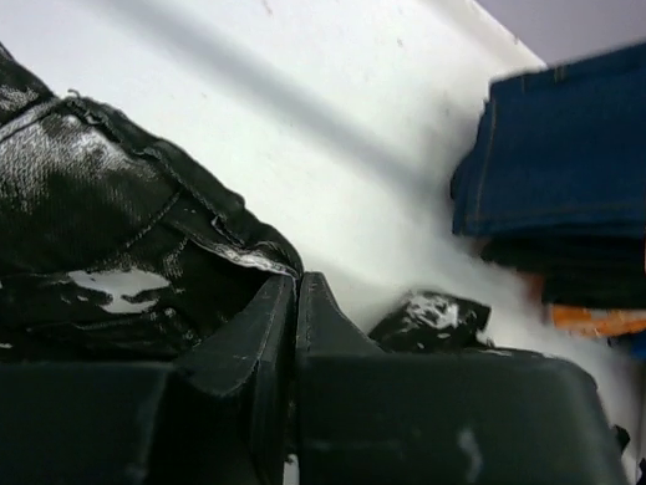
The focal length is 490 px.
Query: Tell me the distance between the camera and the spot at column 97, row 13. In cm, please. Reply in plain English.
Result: Roughly 42.3 cm.
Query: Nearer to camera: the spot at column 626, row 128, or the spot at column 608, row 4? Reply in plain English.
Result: Should be the spot at column 626, row 128.
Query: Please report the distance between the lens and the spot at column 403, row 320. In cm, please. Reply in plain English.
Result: Its depth is about 49.8 cm.
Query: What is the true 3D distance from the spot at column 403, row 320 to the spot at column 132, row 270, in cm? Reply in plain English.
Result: 38.6 cm
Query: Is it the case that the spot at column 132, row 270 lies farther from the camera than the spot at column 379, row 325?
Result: no
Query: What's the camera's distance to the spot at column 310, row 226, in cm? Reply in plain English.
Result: Somewhere near 48.8 cm.
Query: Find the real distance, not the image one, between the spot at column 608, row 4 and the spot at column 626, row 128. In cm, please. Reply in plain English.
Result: approx 35.4 cm
